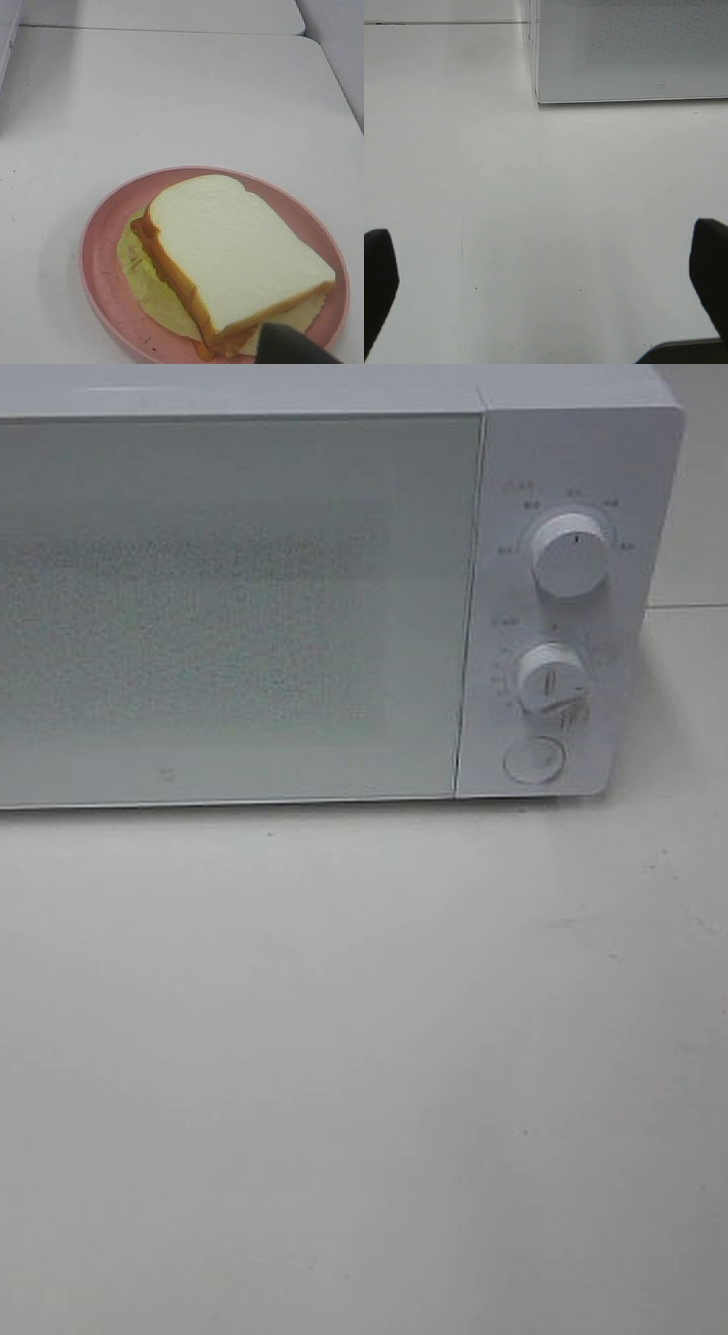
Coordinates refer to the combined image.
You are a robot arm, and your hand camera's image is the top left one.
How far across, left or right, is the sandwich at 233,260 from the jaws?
9.6 centimeters right
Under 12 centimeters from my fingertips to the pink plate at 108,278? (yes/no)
no
